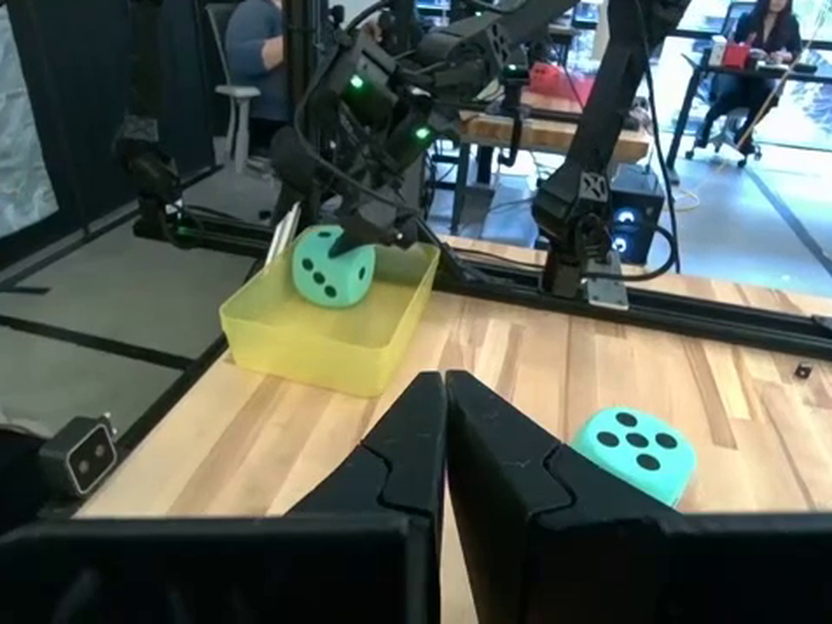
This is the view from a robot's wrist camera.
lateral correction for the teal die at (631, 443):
Right.
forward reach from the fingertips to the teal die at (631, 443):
277 mm.
